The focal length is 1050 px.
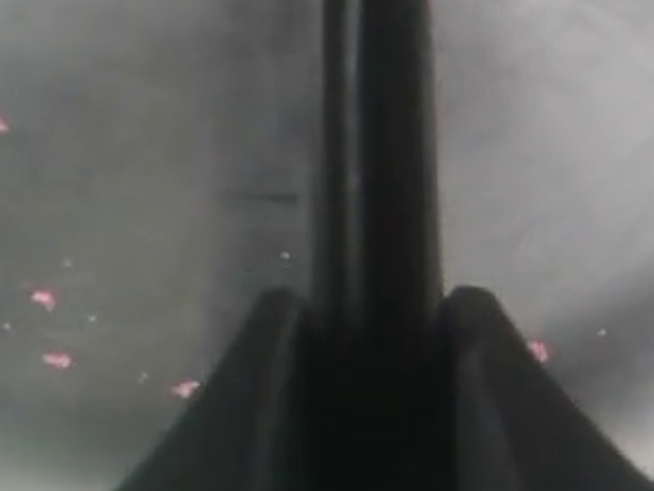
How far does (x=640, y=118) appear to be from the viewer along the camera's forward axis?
0.147m

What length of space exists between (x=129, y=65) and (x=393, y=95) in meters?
0.046

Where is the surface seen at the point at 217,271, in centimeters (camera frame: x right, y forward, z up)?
(-1.6, 15.3, -0.4)

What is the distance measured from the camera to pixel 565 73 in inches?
5.70

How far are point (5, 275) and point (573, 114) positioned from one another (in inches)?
3.28

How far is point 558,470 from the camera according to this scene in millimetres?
82

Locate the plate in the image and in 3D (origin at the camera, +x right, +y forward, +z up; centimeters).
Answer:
(112, 198), at (-3.0, 14.9, 0.7)

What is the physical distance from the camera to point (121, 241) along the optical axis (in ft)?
0.496

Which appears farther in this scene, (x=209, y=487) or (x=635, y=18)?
(x=635, y=18)

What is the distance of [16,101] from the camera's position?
0.144m

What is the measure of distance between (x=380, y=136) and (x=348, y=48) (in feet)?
0.034

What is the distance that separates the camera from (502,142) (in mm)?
148

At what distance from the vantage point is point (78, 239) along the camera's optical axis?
0.151m

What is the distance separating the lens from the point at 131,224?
150 mm

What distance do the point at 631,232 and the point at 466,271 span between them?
2.5 centimetres

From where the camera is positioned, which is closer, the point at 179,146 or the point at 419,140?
the point at 419,140

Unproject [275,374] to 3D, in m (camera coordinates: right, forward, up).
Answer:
(-0.005, 0.101, -0.012)

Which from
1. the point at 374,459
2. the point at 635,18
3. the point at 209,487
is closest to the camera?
the point at 209,487
